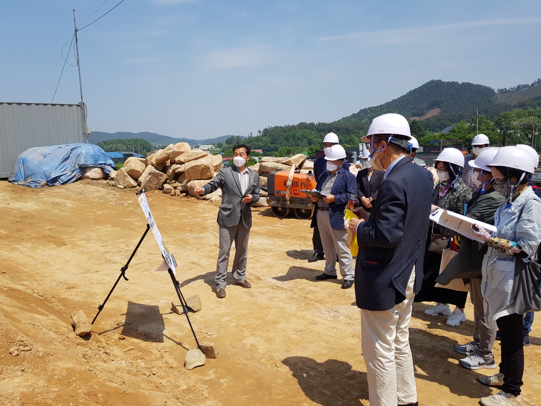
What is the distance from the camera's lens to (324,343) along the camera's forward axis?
15.0 feet

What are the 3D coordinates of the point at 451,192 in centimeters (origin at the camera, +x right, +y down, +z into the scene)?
(204, -12, 467)

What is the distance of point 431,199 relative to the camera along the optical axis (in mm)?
3000

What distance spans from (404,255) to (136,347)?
10.4 ft

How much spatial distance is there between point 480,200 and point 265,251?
5393 mm

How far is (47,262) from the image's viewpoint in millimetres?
7805

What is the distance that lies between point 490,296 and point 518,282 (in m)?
0.24

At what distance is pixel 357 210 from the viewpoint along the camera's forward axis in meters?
3.81

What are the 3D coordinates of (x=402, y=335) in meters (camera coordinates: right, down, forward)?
(1.00, 1.01, 3.16)

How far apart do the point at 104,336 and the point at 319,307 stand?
271 cm

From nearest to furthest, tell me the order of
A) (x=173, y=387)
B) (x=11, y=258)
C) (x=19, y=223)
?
1. (x=173, y=387)
2. (x=11, y=258)
3. (x=19, y=223)

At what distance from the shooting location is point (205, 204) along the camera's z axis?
13.9 m

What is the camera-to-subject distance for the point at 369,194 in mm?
6070

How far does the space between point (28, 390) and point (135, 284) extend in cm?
368

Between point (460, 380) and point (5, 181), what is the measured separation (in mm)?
16671

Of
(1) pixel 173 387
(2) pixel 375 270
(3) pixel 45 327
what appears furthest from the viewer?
(3) pixel 45 327

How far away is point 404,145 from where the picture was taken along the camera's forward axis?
9.61 feet

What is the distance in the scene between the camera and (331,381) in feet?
12.4

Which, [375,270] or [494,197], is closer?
[375,270]

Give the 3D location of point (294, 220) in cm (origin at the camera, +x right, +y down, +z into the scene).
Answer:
(71, 52, 1227)

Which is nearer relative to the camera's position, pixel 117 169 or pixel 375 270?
pixel 375 270

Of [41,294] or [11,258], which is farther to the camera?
[11,258]

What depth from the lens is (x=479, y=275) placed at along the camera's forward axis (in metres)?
3.85
